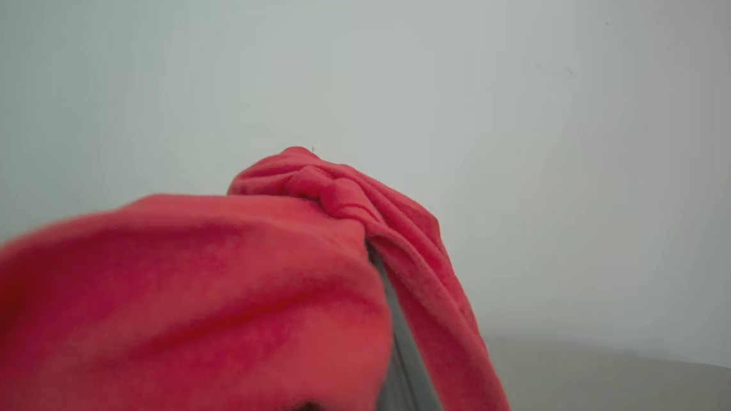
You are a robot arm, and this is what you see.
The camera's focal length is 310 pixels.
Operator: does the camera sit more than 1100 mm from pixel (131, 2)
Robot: No.
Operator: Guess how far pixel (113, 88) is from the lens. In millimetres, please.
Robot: 524
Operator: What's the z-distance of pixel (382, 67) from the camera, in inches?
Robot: 22
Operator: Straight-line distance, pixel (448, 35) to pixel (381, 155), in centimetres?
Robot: 23
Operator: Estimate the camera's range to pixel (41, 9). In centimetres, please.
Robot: 48
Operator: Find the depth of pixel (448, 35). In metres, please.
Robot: 0.56
